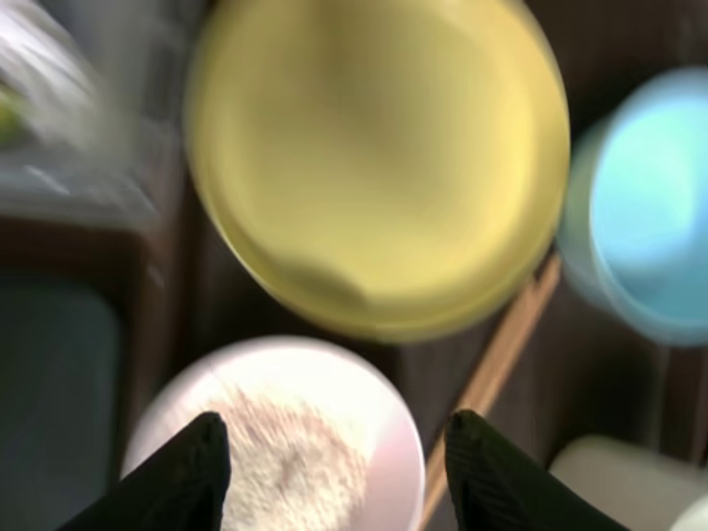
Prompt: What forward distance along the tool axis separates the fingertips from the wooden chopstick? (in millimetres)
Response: 142 millimeters

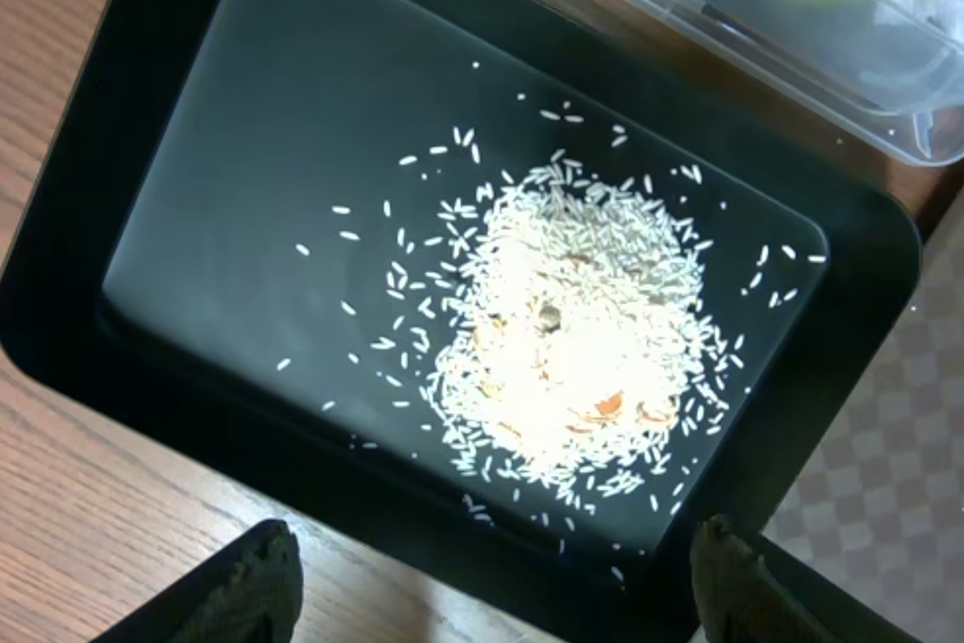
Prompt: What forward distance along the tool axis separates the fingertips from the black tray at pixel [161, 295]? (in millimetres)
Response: 159 millimeters

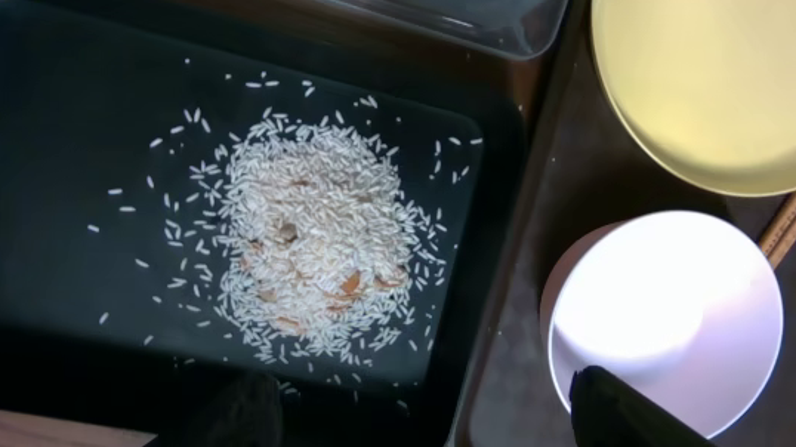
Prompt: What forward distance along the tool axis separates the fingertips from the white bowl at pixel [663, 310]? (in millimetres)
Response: 154 millimeters

